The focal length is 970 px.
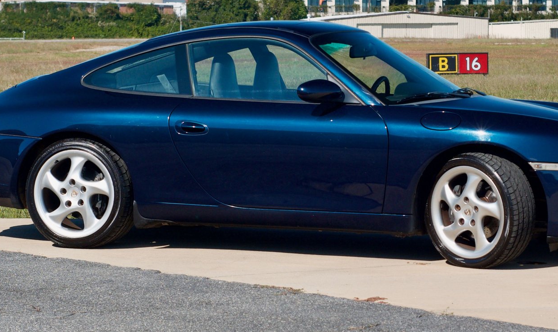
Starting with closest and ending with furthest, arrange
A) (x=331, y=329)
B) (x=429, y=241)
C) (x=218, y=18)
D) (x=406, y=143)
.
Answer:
(x=331, y=329)
(x=406, y=143)
(x=429, y=241)
(x=218, y=18)

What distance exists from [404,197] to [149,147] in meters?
1.68

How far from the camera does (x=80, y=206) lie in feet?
21.0

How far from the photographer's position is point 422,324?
433 centimetres

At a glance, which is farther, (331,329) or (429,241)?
(429,241)

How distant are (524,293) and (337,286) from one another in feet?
3.20

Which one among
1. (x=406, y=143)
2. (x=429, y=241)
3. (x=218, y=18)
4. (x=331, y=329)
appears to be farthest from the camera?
(x=218, y=18)

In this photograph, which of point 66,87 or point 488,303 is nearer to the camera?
point 488,303

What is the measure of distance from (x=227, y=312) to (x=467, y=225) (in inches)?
62.2

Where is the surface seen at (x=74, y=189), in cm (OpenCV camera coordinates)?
(-133, 15, 639)

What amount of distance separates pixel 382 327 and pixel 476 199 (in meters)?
1.37

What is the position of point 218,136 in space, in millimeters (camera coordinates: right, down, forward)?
(-367, -179, 5970)

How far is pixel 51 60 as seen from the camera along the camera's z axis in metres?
64.1

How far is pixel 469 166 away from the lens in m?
5.38

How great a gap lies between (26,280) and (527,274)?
9.19 ft

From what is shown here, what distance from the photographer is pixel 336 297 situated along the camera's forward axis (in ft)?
16.1

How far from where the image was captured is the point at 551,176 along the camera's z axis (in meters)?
5.27

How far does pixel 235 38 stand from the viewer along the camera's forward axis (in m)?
6.18

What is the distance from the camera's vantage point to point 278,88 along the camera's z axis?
598 centimetres

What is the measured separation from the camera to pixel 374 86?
5.84 metres

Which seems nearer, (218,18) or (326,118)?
(326,118)

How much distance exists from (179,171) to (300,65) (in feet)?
3.31

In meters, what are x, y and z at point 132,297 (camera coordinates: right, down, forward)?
(-0.75, 0.67, 5.03)
